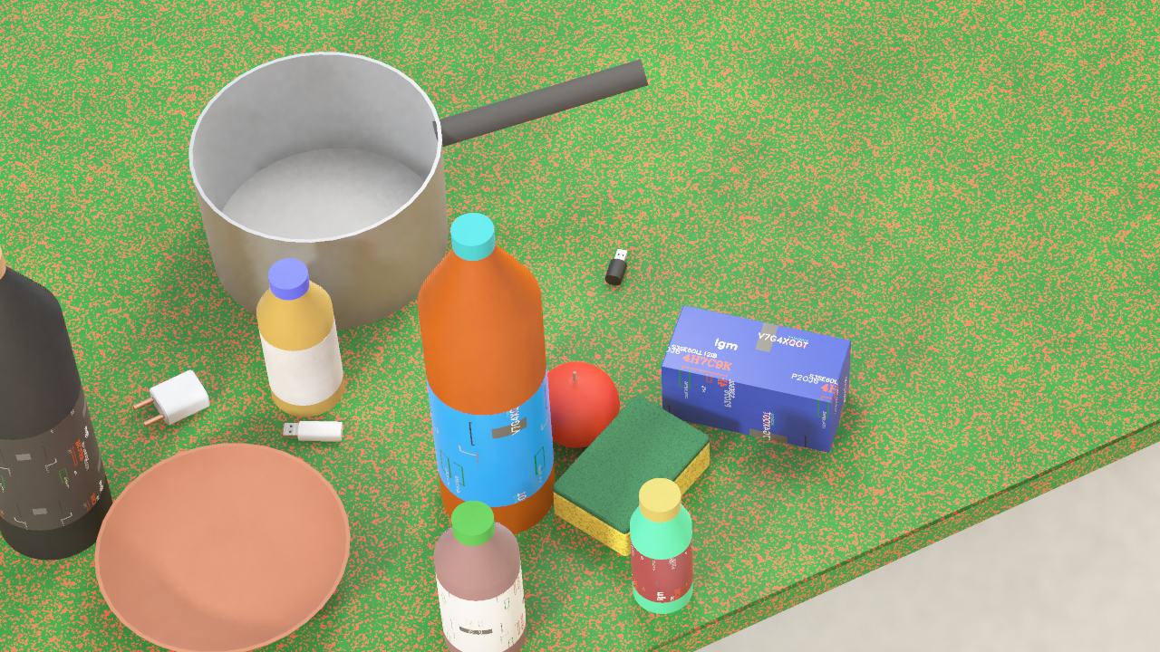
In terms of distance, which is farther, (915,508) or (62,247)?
(62,247)

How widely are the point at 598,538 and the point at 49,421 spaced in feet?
1.380

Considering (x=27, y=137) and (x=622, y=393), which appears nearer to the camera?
(x=622, y=393)

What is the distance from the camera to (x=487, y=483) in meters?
2.349

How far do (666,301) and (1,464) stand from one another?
0.553m

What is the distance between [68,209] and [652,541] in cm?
63.2

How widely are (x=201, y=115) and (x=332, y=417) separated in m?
0.266

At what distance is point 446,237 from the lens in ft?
8.443

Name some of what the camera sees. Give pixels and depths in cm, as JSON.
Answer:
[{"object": "sponge", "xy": [626, 467], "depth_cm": 239.5}, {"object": "bottle", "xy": [299, 341], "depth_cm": 240.7}]

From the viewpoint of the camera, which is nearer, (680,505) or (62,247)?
(680,505)

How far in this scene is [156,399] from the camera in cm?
247.6

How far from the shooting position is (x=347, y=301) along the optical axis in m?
2.505

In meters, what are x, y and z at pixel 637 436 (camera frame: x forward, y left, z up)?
(2.413, -0.044, -0.084)

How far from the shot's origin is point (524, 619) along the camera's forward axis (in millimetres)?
2329

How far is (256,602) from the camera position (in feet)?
7.779

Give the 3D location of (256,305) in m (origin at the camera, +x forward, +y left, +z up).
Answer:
(2.533, 0.258, 0.016)

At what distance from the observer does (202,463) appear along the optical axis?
2419 millimetres

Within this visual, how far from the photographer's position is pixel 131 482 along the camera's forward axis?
2.399 meters
